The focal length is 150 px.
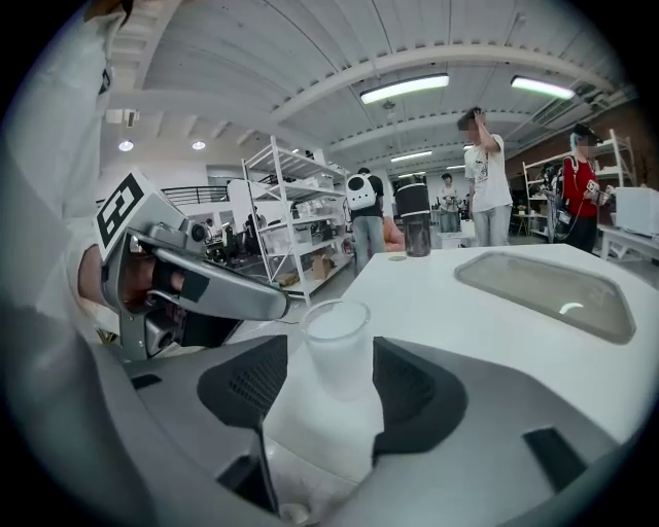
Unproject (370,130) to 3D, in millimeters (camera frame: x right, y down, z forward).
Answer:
(945, -3023, 2894)

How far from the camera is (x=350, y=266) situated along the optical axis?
309.4cm

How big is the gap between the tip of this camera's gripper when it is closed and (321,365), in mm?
87

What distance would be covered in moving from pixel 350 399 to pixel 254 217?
2135 mm

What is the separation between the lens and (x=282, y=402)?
12.0 centimetres

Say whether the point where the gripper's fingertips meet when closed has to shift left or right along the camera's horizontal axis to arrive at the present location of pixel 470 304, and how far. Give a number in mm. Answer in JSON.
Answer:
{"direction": "right", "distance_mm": 231}

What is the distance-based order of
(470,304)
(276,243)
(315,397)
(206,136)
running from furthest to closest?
(206,136), (276,243), (470,304), (315,397)

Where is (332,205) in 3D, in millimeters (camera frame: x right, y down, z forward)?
(52, -917, 2439)

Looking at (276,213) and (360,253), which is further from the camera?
(276,213)

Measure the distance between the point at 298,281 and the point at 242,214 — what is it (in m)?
6.252

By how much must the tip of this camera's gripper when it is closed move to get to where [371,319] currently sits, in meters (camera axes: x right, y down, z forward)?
(0.073, 0.037, 0.124)

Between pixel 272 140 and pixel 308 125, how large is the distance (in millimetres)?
1706

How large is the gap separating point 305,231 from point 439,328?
75.10 inches

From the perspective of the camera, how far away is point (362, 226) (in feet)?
6.231

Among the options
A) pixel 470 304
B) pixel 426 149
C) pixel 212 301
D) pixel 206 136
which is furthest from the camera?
pixel 206 136

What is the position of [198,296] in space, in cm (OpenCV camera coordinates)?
(-8.8, 2.4, 8.6)

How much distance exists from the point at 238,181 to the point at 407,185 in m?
8.115

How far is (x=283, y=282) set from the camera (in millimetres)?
2038

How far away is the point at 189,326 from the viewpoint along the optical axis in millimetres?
110

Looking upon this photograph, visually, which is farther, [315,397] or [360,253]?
[360,253]

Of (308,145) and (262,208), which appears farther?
(262,208)

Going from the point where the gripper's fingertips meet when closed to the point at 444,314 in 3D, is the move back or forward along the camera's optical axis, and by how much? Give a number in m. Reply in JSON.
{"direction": "forward", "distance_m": 0.089}

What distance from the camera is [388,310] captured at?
24.2 centimetres

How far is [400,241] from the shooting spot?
6.909 ft

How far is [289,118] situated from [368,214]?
230.1cm

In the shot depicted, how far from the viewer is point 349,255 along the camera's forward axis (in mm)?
3200

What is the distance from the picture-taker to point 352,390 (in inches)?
4.89
